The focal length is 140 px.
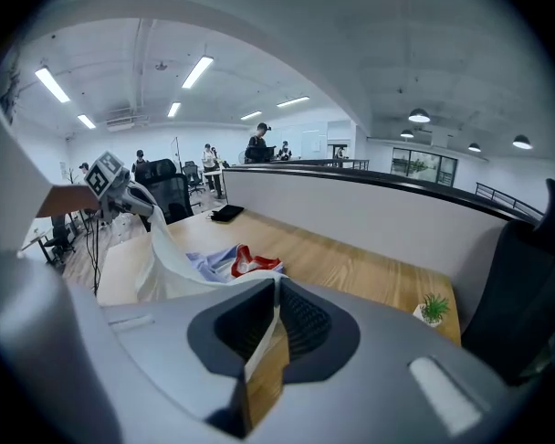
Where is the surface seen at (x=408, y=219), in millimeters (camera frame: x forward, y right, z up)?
(327, 399, 0)

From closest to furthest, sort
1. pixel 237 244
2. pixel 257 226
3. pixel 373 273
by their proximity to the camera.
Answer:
1. pixel 373 273
2. pixel 237 244
3. pixel 257 226

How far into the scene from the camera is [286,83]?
3.047m

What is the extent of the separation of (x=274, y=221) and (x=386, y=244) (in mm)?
496

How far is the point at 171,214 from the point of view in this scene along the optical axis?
102.6 centimetres

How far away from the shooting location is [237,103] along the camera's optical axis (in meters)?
4.192

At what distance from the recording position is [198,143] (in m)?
4.423

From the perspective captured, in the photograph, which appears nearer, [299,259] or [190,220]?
[299,259]

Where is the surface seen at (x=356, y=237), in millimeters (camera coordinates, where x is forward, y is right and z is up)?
(465, 288, -58)

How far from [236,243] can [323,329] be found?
509 mm

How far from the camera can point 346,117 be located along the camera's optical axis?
11.048 ft

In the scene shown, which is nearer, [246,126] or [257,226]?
[257,226]

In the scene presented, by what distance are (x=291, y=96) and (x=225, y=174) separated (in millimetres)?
4786

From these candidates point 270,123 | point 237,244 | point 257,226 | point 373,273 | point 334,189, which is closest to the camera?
point 373,273

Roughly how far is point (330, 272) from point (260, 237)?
0.304 metres

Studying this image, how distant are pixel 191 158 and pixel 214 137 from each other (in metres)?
1.314

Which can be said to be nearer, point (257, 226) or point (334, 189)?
point (334, 189)

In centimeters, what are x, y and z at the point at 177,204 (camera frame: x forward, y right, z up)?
(106.5, -88.4, 14.5)

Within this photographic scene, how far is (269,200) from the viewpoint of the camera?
0.691 meters

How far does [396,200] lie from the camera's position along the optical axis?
1.097ft

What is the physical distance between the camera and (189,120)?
387.1 centimetres

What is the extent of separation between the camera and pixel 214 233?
606 millimetres

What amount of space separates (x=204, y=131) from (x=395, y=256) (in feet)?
20.854
